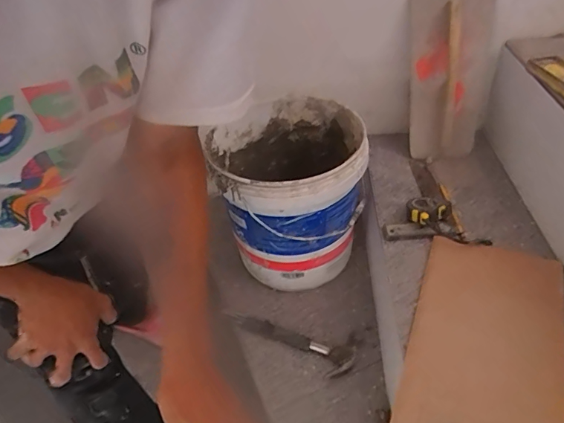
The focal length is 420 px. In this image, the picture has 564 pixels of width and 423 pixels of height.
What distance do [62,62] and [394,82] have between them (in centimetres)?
78.1

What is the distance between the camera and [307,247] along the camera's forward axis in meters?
0.793

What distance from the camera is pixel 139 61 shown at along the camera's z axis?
0.266 metres

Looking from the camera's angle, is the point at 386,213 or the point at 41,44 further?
the point at 386,213

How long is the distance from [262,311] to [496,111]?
0.665 metres

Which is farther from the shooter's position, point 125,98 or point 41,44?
point 125,98

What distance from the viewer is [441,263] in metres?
0.692

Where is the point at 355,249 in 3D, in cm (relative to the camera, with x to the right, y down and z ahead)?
(17.3, 8.9, 98.1)

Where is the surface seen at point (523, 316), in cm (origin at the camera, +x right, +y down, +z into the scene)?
(35.1, 15.2, 60.6)

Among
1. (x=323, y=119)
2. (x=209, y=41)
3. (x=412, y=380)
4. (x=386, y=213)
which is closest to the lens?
(x=209, y=41)

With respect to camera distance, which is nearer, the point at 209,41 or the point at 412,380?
the point at 209,41

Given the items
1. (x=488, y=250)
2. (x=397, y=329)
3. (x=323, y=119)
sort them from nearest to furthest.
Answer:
1. (x=397, y=329)
2. (x=488, y=250)
3. (x=323, y=119)

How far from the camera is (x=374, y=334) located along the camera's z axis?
0.821m

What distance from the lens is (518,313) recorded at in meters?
0.610

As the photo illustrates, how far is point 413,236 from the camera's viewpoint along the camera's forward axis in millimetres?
735

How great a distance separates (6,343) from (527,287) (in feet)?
4.015

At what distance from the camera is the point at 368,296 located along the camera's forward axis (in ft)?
2.879

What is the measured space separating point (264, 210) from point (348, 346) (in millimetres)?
307

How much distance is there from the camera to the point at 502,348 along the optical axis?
0.580m

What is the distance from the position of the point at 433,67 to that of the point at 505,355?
1.822 feet

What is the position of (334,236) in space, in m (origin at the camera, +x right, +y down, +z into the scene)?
(0.100, 0.048, 0.798)

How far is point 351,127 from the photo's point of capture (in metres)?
0.830

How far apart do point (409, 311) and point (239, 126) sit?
52.5 cm
